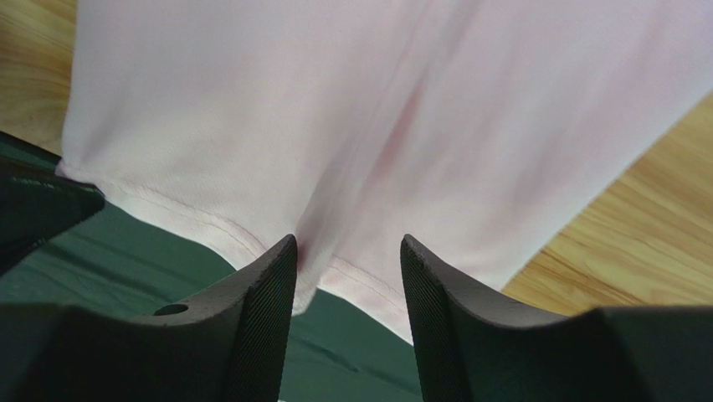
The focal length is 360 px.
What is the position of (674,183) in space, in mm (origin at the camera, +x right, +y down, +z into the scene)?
(145, -7, 160)

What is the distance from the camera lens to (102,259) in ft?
0.645

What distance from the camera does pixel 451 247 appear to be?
0.593ft

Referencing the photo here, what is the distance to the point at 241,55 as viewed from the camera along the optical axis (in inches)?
5.54

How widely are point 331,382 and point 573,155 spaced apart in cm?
19.8

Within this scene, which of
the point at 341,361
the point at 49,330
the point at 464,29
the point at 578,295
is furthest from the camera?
the point at 341,361

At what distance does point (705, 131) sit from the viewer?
0.148 m

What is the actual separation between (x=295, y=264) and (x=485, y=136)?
0.314 ft

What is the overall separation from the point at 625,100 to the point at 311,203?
5.44 inches

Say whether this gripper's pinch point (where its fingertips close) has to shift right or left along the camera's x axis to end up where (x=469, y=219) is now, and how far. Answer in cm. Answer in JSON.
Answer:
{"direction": "right", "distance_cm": 5.8}

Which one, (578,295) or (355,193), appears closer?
(355,193)

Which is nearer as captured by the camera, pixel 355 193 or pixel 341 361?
pixel 355 193

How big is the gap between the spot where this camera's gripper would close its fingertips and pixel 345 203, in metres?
0.026

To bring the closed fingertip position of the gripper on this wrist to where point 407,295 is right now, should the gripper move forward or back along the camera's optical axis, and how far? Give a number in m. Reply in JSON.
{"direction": "back", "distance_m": 0.018}

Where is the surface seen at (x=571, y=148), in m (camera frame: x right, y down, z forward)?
(0.095, -0.022, 0.154)

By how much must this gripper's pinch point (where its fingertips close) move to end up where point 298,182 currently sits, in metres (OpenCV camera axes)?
(-0.024, -0.025, 0.017)

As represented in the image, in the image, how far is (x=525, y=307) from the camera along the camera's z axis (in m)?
0.078

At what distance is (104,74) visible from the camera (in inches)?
5.63

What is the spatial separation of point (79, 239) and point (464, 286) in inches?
7.91

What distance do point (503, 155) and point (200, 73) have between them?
0.132 meters

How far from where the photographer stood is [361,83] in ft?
0.473

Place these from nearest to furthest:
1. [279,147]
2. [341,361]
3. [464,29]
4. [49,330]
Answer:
[49,330], [464,29], [279,147], [341,361]

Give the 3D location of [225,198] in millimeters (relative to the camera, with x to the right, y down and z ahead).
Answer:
(-59, 0, 169)

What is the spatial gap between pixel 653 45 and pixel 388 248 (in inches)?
5.27

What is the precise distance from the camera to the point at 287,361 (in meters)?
0.230

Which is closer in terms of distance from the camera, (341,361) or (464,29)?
(464,29)

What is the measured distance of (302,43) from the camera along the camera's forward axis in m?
0.138
